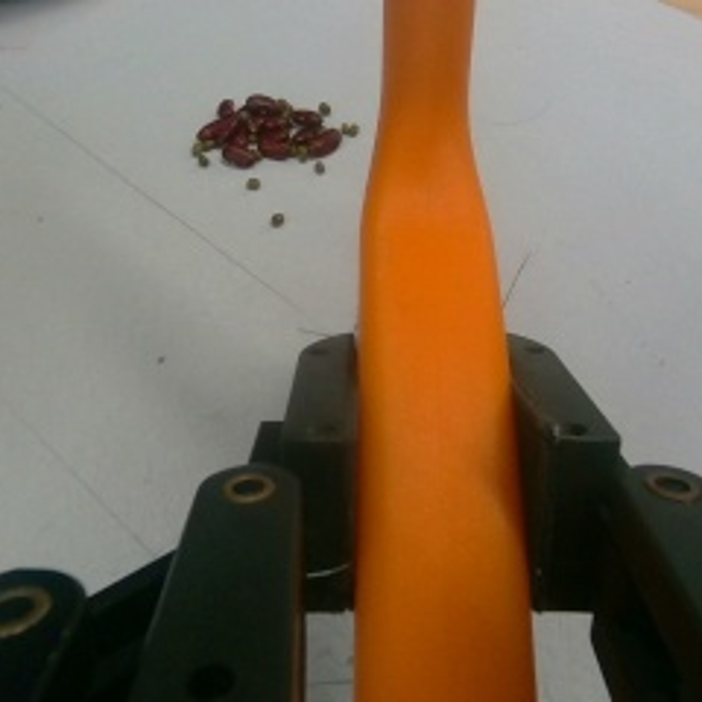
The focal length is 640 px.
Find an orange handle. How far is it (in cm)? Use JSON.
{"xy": [446, 636], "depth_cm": 7.3}
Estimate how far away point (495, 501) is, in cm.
8.1
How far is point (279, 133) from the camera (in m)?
0.275
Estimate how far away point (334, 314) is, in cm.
23.2
